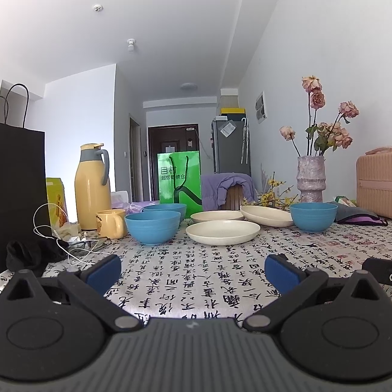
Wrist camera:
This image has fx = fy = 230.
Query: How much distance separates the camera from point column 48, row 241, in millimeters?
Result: I'd say 408 mm.
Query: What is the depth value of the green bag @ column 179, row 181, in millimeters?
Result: Around 879 mm.
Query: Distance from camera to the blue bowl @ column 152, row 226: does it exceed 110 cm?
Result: No.
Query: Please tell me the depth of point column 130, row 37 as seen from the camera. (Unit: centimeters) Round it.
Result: That's 219 cm.
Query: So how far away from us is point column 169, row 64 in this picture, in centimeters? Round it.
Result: I'd say 302 cm.
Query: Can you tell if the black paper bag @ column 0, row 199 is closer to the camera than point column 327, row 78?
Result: Yes.
